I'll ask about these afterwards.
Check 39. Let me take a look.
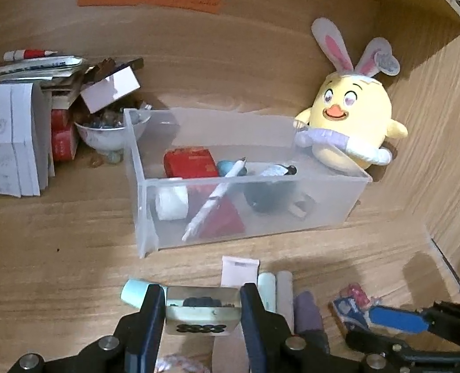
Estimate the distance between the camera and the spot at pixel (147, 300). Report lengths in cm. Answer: I'd say 9.2 centimeters.
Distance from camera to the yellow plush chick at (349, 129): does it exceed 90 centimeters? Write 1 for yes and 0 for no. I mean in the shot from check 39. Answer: 0
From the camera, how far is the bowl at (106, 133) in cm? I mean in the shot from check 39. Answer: Roughly 30.3 centimeters.
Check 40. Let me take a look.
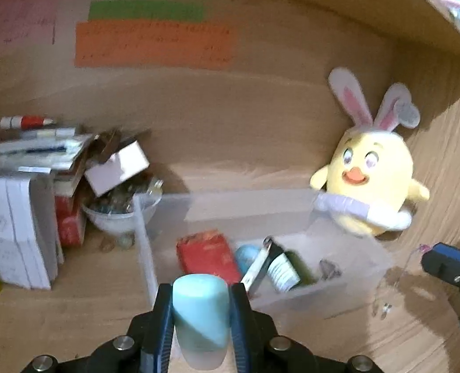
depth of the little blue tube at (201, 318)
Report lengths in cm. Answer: 10.0 centimeters from the camera.
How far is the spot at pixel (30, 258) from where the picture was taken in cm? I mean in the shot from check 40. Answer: Somewhere near 20.6 centimeters.
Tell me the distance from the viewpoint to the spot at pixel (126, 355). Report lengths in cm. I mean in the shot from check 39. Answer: I'd estimate 6.1 centimeters.
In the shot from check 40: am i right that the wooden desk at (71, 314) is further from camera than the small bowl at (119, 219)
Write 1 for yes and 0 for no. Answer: 0
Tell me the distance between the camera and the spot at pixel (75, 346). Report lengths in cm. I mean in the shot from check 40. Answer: Depth: 18.3 centimeters.
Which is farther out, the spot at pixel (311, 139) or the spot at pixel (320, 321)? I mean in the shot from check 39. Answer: Probably the spot at pixel (311, 139).
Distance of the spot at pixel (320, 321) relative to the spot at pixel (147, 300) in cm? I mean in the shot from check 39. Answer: My estimate is 14.6 centimeters.
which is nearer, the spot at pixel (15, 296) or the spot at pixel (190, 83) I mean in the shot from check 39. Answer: The spot at pixel (15, 296) sits closer.
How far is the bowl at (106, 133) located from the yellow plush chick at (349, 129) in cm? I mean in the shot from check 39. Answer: Approximately 34.7 centimeters.
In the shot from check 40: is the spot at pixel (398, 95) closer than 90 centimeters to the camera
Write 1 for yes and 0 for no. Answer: 1
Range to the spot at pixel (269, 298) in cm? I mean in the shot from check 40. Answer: Roughly 18.9 centimeters from the viewpoint.
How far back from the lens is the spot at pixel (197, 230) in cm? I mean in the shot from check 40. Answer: The camera is 32.7 centimeters from the spot at pixel (197, 230).
